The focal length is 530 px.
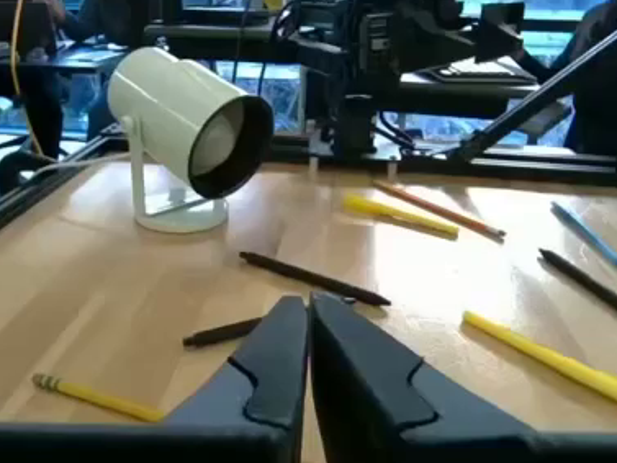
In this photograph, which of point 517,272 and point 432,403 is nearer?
point 432,403

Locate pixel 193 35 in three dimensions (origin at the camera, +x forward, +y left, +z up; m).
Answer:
(1.047, 0.233, 0.398)

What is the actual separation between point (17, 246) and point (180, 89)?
0.222 meters

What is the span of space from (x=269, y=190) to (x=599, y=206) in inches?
15.82

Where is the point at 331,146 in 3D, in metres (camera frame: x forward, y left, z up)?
(0.772, -0.030, 0.122)

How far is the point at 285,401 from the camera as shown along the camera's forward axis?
6.3 centimetres

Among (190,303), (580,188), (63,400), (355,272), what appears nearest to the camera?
(63,400)

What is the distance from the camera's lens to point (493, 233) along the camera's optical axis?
1.950ft

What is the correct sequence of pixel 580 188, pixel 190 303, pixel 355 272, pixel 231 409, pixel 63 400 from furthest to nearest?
pixel 580 188
pixel 355 272
pixel 190 303
pixel 63 400
pixel 231 409

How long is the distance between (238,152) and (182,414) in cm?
50.8

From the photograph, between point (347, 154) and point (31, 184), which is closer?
point (31, 184)

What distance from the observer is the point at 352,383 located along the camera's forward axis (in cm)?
7.1

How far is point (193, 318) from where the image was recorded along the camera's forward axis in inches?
16.19

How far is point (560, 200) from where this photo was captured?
27.42 inches

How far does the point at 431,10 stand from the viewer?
0.575 m

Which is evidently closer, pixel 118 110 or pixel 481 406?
pixel 481 406

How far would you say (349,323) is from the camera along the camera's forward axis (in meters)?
0.090

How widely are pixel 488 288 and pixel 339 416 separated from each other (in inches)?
17.35

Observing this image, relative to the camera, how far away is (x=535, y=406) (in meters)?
0.362

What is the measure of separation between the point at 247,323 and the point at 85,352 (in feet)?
0.392

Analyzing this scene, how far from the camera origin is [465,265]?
527 mm

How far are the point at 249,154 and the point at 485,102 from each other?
0.594 metres

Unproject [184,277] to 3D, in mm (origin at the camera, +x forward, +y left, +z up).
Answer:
(464, 112, -41)
